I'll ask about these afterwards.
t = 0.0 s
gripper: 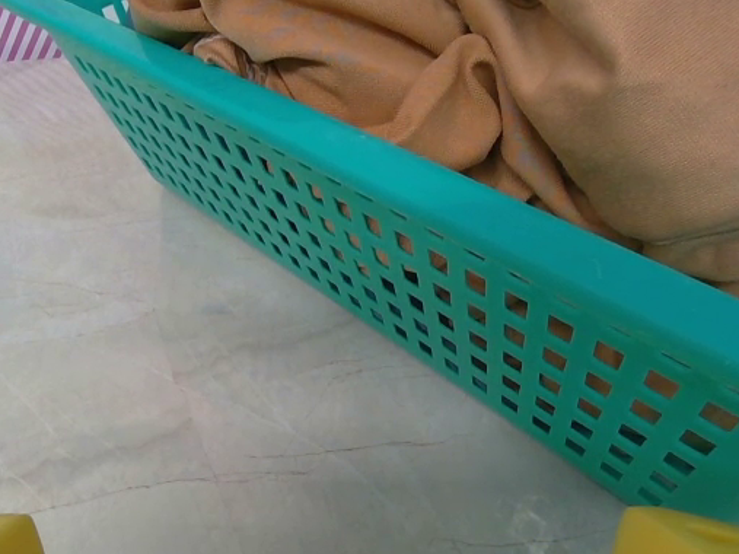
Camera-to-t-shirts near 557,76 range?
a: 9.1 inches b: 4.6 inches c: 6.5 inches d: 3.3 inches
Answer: b
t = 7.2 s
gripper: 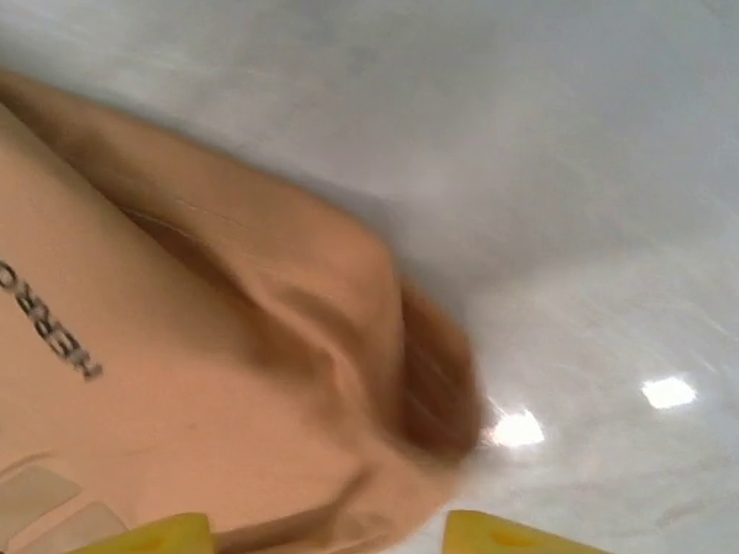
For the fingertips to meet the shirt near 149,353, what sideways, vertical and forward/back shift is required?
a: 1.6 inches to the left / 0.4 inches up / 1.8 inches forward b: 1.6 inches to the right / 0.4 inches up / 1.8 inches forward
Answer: a
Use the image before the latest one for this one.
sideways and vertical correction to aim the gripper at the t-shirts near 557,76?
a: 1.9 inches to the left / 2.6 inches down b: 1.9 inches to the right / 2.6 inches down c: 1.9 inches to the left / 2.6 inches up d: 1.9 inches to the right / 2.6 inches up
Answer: d
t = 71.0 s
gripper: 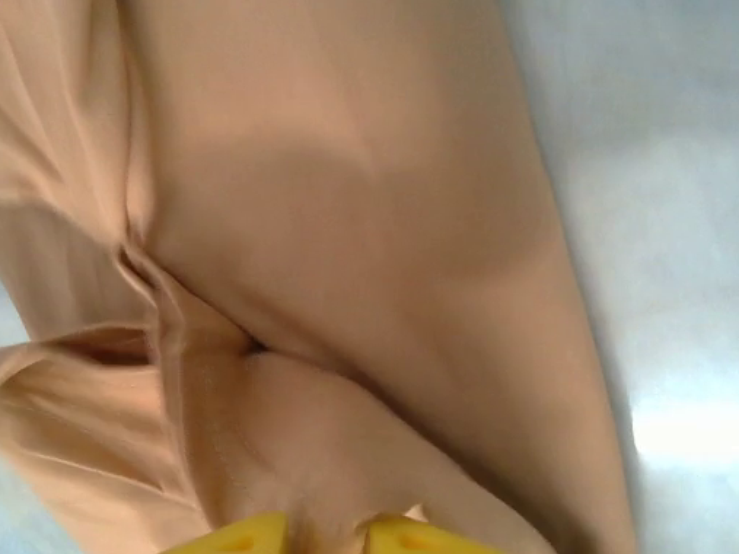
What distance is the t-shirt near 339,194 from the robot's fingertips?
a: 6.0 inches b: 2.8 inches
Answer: b
